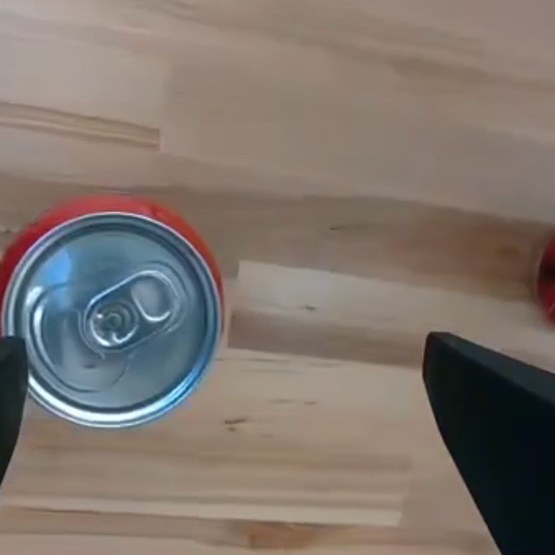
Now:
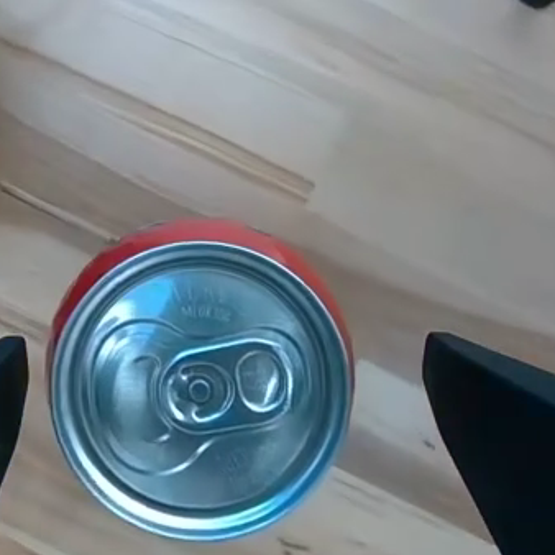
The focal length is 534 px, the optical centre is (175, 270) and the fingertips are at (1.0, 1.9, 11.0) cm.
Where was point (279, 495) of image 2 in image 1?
[191, 373]
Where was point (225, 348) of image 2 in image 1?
[122, 286]
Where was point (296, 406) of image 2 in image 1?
[183, 309]
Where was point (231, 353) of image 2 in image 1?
[127, 288]
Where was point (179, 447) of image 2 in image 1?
[113, 364]
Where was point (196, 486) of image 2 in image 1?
[134, 387]
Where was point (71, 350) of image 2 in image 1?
[16, 328]
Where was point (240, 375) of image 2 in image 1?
[138, 301]
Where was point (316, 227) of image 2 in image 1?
[171, 165]
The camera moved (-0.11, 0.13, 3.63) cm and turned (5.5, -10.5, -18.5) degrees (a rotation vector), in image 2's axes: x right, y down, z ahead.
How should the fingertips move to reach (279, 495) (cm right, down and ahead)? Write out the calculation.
Match in image 1: (191, 373)
Lens distortion: small
Corrected for the turn = (191, 373) rotated by (-5.5, 10.5, 18.5) degrees = (247, 445)
Disparity in y = 445 - 495 = -50 px
Pixels from centre = 445 - 270 = 175 px
Depth = (focal length * move down - pixels from centre * move ahead) / disparity = (534 * 0.13 - 175 * 3.63) / (-50) = (69.42 - 635.25) / (-50) = -565.83 / (-50) = 11.3 cm
Right of the camera = (x - centre x) * depth / focal length = (279 - 175) * 11.3 / 534 = 2.2 cm
Down from the camera = (y - centre y) * depth / focal length = (495 - 270) * 11.3 / 534 = 4.8 cm
From the fingertips = (right, down, depth) - fingertips = (2.2, 4.8, 11.3) - (1.0, 1.9, 11.0) = (1.2, 2.9, 0.3) cm
Between the fingers? no
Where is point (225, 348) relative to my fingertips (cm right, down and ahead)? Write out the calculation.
Match in image 1: (122, 286)
Lens distortion: small
Corrected for the turn = (122, 286) rotated by (-5.5, 10.5, 18.5) degrees = (208, 335)
Disparity in x = 208 - 225 = -17 px
Pixels from centre = 208 - 175 = 33 px
Depth = (focal length * move right - pixels from centre * move ahead) / disparity = (534 * (-0.11) - 33 * 3.63) / (-17) = (-58.74 - 119.79) / (-17) = -178.53 / (-17) = 10.5 cm
Right of the camera = (x - centre x) * depth / focal length = (225 - 175) * 10.5 / 534 = 1.0 cm
Down from the camera = (y - centre y) * depth / focal length = (348 - 270) * 10.5 / 534 = 1.5 cm
From the fingertips = (right, down, depth) - fingertips = (1.0, 1.5, 10.5) - (1.0, 1.9, 11.0) = (0.0, -0.4, -0.5) cm
Between the fingers? yes
